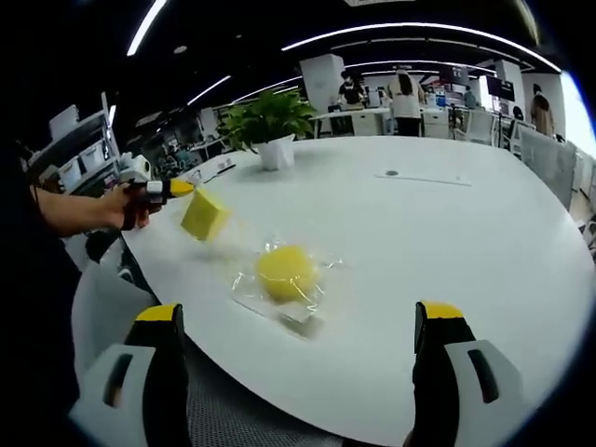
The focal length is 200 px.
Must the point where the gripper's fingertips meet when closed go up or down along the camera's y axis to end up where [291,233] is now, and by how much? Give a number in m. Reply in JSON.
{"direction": "up", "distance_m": 0.029}

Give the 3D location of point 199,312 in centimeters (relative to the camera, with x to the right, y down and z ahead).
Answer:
(-16.4, 15.2, 26.8)

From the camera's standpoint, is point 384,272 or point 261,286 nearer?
point 384,272

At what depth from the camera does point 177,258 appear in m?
0.412

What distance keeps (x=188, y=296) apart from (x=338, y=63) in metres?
6.065

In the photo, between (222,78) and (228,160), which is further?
(222,78)

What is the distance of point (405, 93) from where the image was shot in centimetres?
178.9

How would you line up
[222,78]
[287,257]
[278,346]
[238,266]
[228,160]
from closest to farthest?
[278,346]
[287,257]
[238,266]
[228,160]
[222,78]

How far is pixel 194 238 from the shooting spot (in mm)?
472

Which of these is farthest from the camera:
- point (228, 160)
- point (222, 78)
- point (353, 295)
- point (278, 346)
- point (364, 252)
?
point (222, 78)

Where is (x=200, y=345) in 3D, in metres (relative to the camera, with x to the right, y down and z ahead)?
(-0.142, 0.182, 0.214)

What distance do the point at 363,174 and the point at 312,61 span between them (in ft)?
18.240

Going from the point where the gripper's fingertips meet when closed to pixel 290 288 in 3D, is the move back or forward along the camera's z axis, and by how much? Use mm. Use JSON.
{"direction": "forward", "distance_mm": 118}

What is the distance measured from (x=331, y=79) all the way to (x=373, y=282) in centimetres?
560.7

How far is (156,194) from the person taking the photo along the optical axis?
30.5 centimetres

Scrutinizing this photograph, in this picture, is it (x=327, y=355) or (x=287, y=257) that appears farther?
(x=287, y=257)

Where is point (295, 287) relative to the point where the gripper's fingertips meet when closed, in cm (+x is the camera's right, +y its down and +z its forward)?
(-1.6, 3.2, 11.7)

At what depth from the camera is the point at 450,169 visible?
1.567 feet

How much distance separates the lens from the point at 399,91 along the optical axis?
1828 mm

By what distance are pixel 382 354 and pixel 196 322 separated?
0.887 feet

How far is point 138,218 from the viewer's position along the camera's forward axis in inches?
12.29

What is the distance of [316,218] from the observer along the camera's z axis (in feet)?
1.387

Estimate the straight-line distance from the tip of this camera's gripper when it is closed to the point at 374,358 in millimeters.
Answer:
125

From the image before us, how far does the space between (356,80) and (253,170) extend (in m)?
3.901

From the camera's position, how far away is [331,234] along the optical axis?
0.364 meters

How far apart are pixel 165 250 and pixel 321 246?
17.33 inches

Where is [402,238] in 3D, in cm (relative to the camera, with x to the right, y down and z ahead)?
(17.9, 3.3, 30.5)
